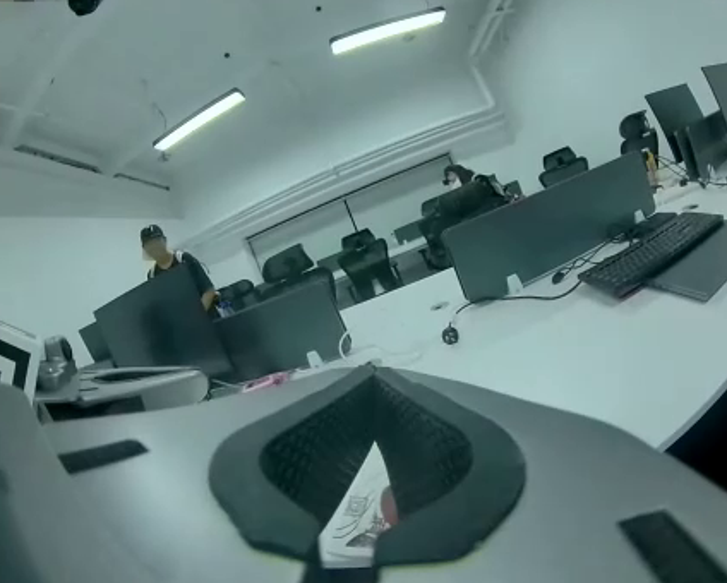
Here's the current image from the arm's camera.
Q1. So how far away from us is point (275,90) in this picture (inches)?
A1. 103.7 inches or so.

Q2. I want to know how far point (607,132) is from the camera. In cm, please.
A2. Approximately 151.1 centimeters.

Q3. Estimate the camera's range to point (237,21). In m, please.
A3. Around 1.491 meters.

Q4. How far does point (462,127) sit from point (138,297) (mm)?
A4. It's about 3773 millimeters.

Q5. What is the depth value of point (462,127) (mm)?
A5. Its depth is about 2914 millimeters.

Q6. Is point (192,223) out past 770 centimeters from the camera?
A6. No.

